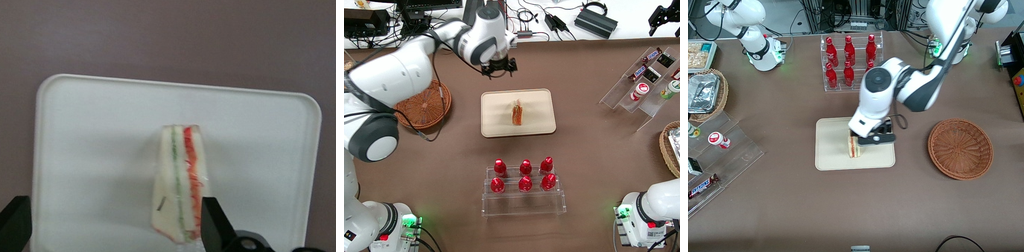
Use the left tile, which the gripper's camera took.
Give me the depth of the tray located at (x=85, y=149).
about 0.384 m
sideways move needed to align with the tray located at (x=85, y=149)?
0.059 m to the left
